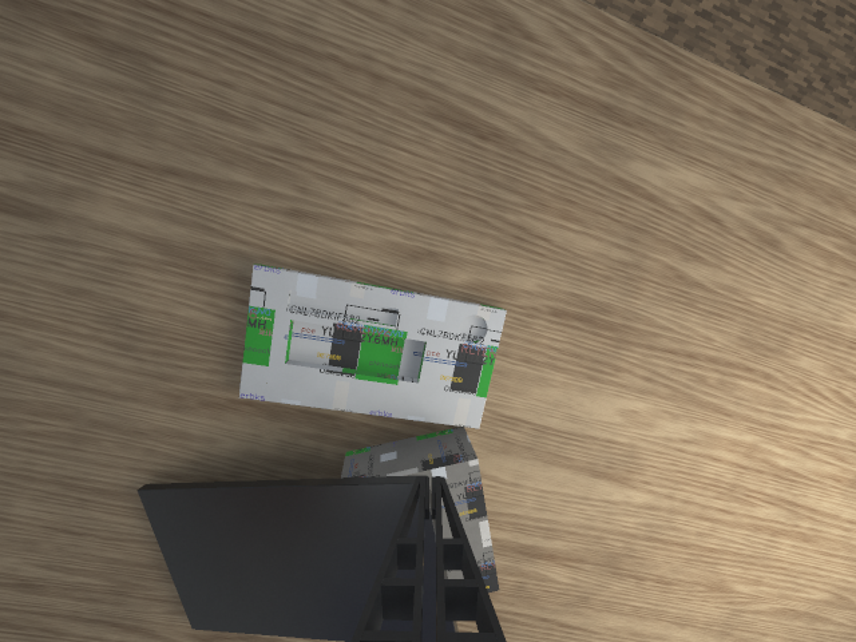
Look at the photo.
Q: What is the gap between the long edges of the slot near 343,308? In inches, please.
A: 0.6 inches
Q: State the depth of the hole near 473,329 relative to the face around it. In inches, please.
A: 0.2 inches
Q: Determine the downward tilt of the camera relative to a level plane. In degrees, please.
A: 77 deg
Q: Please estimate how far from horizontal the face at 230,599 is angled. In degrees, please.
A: 17 deg
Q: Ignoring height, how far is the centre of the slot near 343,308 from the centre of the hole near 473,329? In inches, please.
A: 4.2 inches
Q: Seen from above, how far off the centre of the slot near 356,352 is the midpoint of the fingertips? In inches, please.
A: 1.6 inches
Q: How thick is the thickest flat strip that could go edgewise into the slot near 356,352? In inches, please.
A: 1.4 inches
